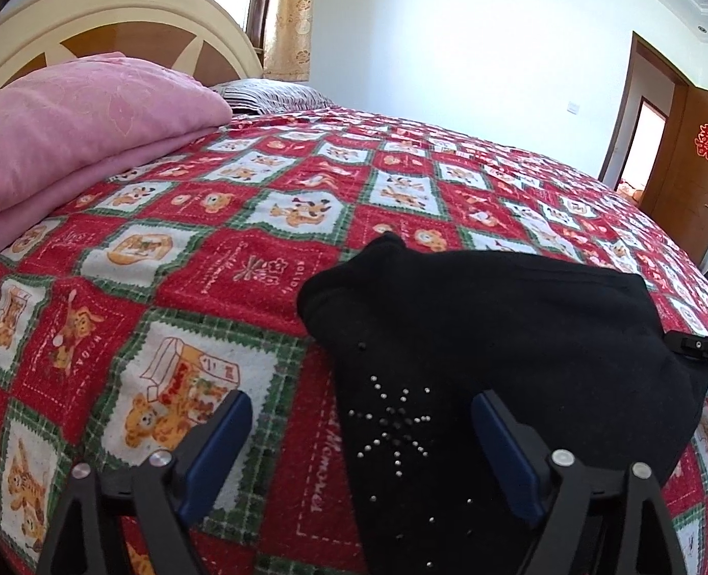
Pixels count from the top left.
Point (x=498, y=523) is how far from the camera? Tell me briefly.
From the lens, point (x=498, y=523) is about 2.8 inches away.

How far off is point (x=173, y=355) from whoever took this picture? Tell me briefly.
The camera is separated from point (x=173, y=355) by 5.0 inches.

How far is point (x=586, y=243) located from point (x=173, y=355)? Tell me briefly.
The estimated distance from point (x=173, y=355) to point (x=586, y=243) is 19.9 inches.

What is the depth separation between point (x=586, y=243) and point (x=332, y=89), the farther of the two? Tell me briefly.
Depth-wise, point (x=332, y=89) exceeds point (x=586, y=243) by 61.7 inches.

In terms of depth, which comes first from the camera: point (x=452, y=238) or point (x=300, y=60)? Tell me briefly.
Comparing how far point (x=452, y=238) and point (x=300, y=60) are from the camera, the nearer is point (x=452, y=238).

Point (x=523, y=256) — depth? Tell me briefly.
In this image, the depth of point (x=523, y=256) is roughly 6.5 inches.

